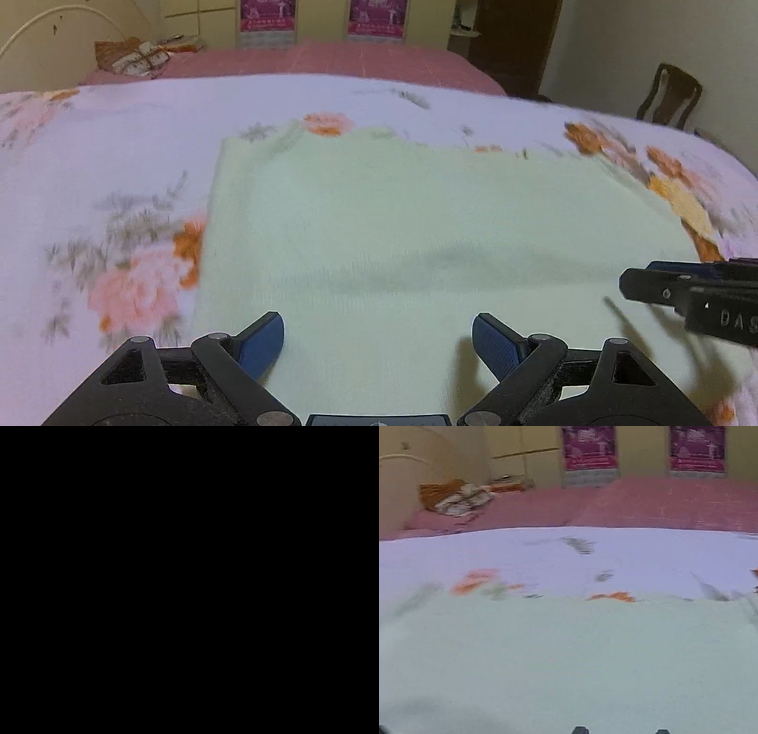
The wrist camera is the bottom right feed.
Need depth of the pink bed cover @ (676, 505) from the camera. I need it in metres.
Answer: It's roughly 1.389 metres from the lens.
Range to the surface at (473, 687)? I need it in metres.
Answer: That's 0.238 metres.
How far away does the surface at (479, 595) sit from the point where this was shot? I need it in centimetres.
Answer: Estimated at 35.4 centimetres.
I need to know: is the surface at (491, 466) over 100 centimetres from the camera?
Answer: yes
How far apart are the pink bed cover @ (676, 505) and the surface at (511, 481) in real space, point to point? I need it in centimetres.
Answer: I'd say 147.8 centimetres.
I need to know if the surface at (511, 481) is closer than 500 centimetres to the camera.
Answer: yes
